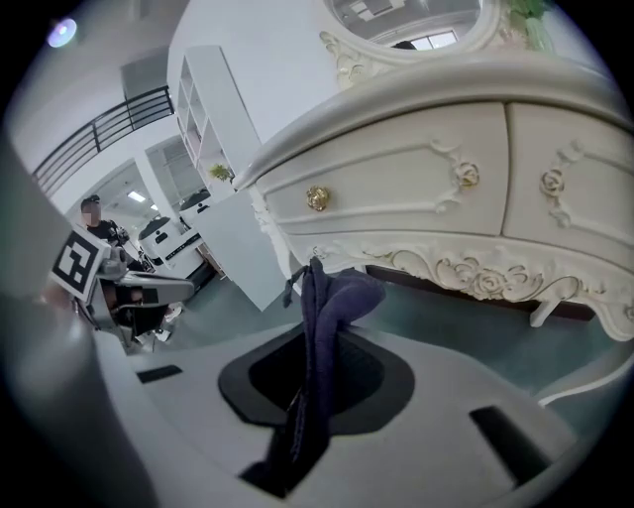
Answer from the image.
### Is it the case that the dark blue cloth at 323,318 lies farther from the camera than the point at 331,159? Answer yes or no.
No.

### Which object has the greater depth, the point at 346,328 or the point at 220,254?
The point at 220,254 is more distant.

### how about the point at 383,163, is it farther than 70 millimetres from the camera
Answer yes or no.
Yes.

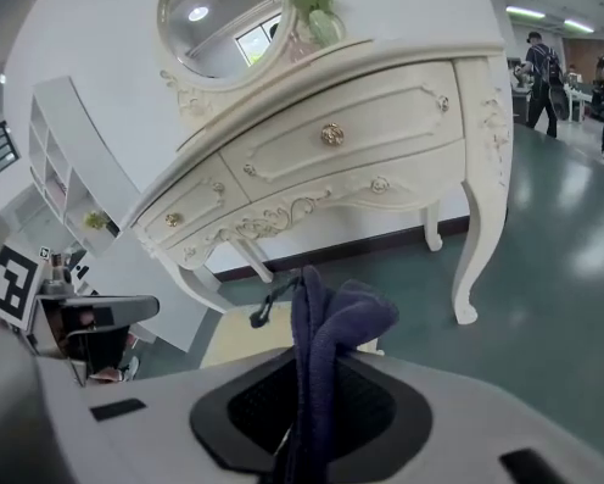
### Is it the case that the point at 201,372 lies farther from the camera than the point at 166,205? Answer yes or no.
No.

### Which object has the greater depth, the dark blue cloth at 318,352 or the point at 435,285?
The point at 435,285 is more distant.

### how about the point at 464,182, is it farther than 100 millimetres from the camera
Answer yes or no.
Yes.

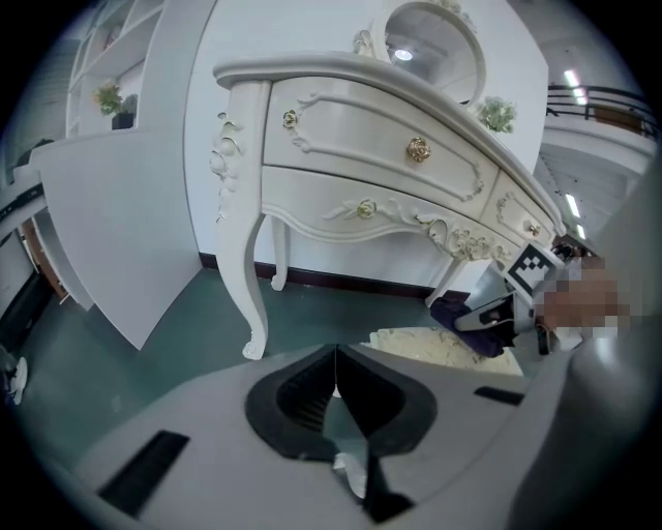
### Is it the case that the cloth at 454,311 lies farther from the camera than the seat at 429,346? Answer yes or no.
Yes.

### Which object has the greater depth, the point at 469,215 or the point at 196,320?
The point at 196,320 is more distant.

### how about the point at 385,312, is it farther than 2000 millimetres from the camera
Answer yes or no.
No.

